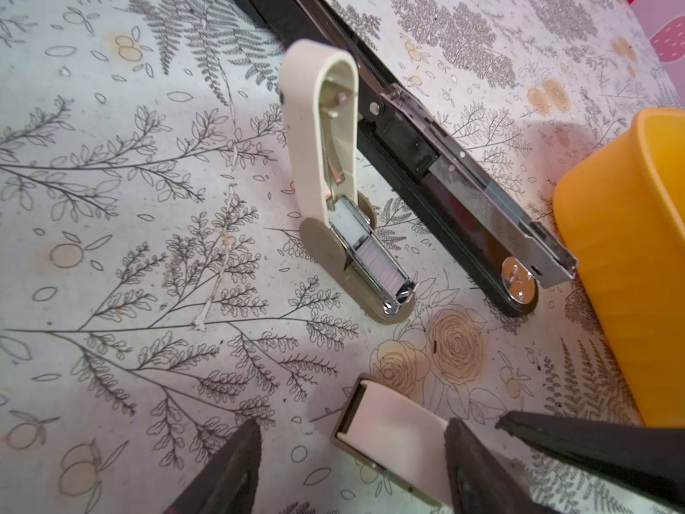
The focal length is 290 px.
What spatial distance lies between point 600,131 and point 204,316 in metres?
0.414

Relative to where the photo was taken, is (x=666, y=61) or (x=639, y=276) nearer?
(x=639, y=276)

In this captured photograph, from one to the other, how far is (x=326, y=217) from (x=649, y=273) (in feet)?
0.659

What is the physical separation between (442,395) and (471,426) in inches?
0.88

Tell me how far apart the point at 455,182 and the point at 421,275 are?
0.052m

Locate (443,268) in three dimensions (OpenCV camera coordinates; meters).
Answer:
(0.061, 0.007, 0.169)

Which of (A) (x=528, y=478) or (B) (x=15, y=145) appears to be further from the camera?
(A) (x=528, y=478)

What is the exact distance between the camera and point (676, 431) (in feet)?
0.225

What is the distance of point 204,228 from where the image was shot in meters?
0.129

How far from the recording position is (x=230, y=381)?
0.114 meters

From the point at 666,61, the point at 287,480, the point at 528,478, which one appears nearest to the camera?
the point at 287,480

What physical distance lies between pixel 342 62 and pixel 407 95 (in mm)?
87

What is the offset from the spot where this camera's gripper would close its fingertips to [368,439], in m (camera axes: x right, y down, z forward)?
(0.006, 0.004, 0.005)

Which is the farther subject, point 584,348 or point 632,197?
point 584,348

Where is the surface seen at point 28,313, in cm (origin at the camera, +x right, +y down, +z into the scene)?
(-10.5, 1.8, 10.1)

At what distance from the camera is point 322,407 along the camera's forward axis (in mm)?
122

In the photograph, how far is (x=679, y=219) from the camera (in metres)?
0.151

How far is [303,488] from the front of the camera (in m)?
0.110

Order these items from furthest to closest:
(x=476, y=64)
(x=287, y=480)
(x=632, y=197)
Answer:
1. (x=476, y=64)
2. (x=632, y=197)
3. (x=287, y=480)

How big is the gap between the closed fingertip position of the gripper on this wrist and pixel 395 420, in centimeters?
1.7

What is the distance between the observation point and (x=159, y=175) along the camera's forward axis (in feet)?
0.425

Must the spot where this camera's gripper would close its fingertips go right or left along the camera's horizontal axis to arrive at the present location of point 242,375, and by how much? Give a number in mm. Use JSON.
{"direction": "left", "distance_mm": 44}

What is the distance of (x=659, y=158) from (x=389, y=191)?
260 mm

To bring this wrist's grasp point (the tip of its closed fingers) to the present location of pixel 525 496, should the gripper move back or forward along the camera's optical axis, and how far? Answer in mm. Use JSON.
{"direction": "back", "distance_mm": 33}

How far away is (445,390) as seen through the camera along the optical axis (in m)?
0.145

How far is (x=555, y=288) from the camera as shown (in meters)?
0.200

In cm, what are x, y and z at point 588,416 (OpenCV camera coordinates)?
(16.0, 9.7, 17.4)
